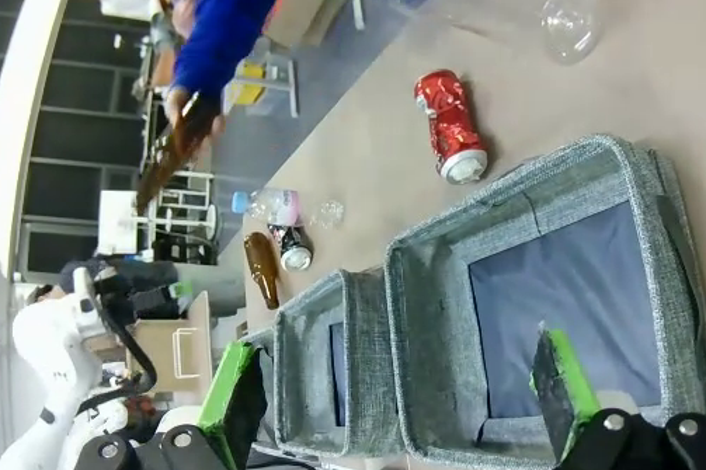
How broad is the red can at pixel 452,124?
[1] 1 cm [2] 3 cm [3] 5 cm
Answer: 3
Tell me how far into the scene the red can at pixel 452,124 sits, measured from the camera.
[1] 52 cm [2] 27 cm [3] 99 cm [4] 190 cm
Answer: 1
